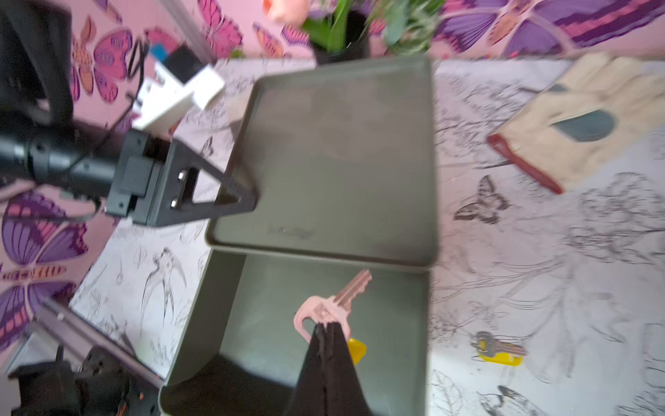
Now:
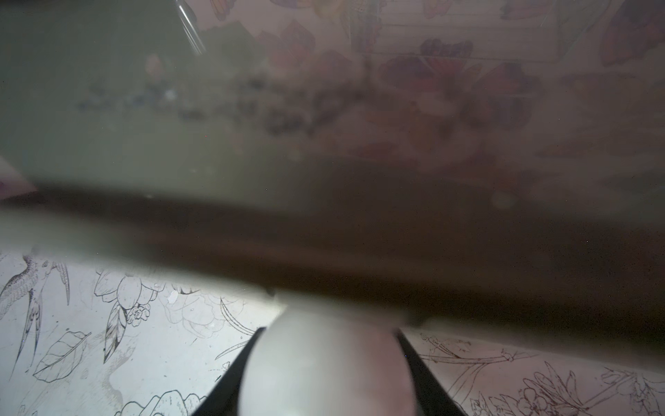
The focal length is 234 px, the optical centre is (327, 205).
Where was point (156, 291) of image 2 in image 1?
hidden
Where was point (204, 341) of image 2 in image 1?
hidden
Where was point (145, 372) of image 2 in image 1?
hidden
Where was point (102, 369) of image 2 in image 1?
hidden
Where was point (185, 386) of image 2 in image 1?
hidden
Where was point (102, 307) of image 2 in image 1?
hidden
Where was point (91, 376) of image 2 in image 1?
hidden
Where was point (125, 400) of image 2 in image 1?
hidden
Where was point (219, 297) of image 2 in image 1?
hidden
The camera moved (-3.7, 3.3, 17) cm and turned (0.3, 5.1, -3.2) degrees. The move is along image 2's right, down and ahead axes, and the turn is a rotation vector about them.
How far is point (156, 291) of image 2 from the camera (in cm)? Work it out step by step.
In image 1: hidden, so can't triangulate
Depth ≈ 24.2 cm
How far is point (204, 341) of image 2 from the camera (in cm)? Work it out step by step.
In image 1: hidden, so can't triangulate
Depth ≈ 21.6 cm
